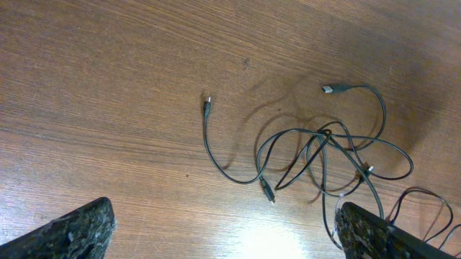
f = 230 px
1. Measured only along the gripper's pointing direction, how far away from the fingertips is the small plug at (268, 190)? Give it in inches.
Around 8.4 in
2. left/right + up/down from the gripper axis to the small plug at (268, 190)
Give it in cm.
5.7 cm to the right, then 17.0 cm down
